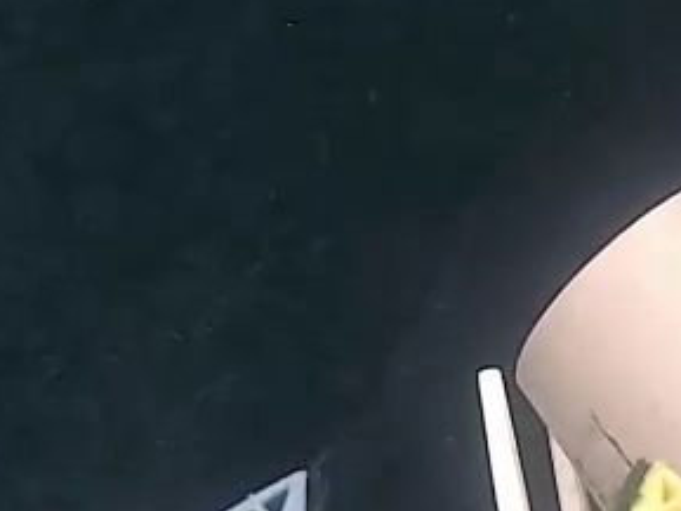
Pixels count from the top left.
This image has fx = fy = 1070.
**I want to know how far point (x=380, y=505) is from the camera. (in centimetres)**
Close to 18.8 centimetres.

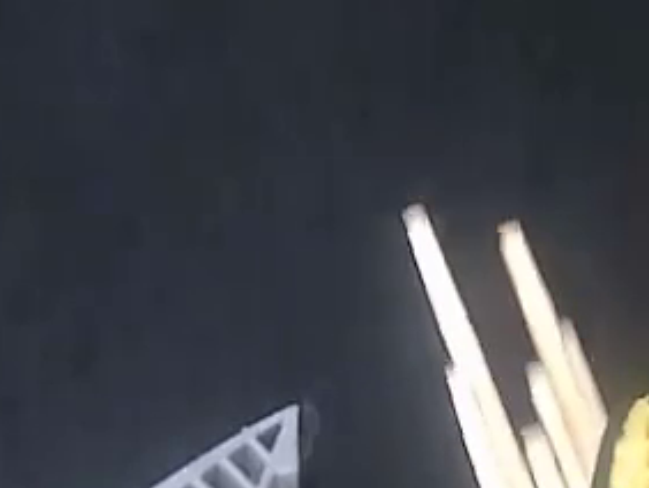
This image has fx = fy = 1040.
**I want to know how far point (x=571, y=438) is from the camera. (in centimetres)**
Close to 19.4 centimetres.

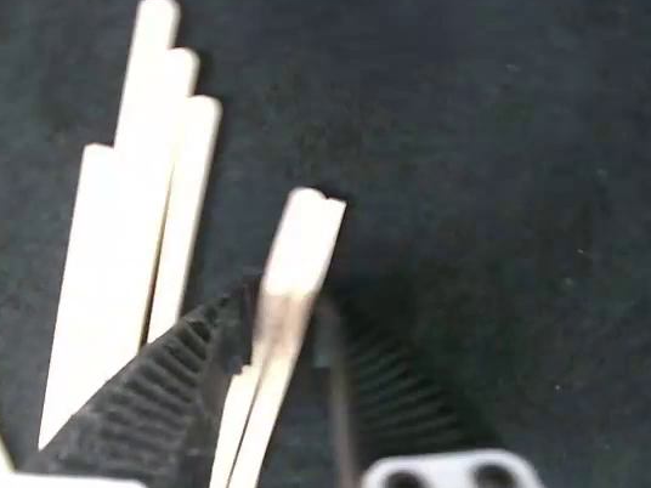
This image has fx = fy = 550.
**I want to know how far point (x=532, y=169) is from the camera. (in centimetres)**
Close to 12.2 centimetres.

